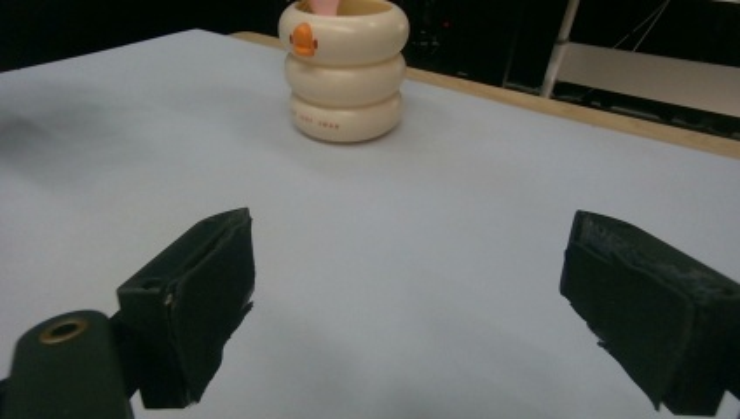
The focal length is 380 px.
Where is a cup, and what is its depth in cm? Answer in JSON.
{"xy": [346, 65], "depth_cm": 28.0}
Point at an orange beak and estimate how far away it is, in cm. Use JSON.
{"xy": [304, 42], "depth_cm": 26.9}
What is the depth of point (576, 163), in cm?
30.8
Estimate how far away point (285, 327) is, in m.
0.184
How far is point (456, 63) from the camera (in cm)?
202.7
